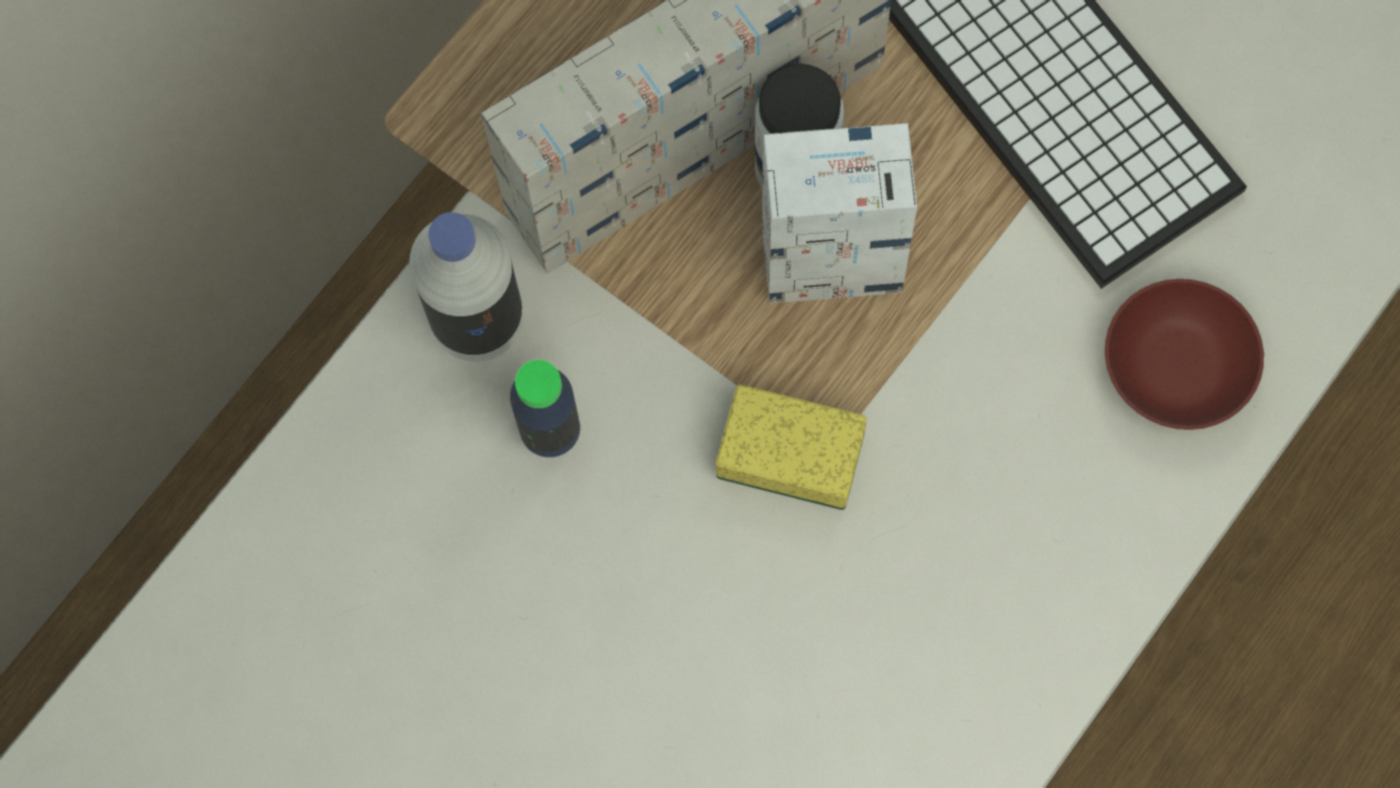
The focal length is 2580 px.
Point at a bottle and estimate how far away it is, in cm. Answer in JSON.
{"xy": [545, 409], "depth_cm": 172.6}
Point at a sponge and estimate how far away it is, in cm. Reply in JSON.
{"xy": [790, 447], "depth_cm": 177.4}
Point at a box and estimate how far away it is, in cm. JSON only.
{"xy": [837, 212], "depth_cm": 168.1}
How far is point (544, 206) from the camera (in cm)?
173.8
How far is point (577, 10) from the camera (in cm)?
191.4
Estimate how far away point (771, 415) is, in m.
1.78
